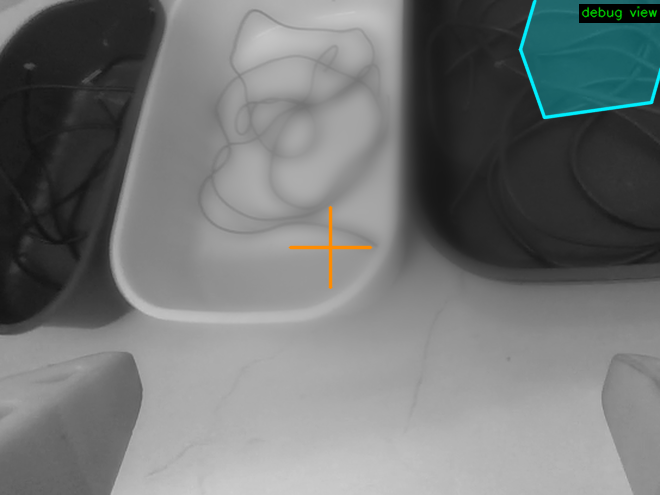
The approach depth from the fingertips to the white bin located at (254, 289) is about 16.8 cm.
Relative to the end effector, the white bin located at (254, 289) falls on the left.
